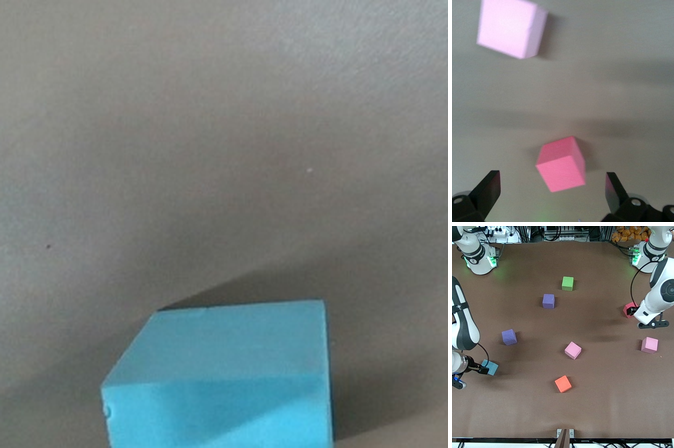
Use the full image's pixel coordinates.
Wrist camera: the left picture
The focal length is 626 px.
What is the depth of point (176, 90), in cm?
20.8
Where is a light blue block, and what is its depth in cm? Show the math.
Location: (218, 430)
Opposite edges: (109, 439), (332, 426)
Apparent span = √((332 - 109)² + (439 - 426)²) = 223 px
True span ≈ 6.2 cm
Distance = focal length × true span / apparent span = 626 × 6.2 / 223 = 17.4 cm
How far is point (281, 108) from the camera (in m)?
0.209
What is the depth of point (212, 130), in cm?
21.1
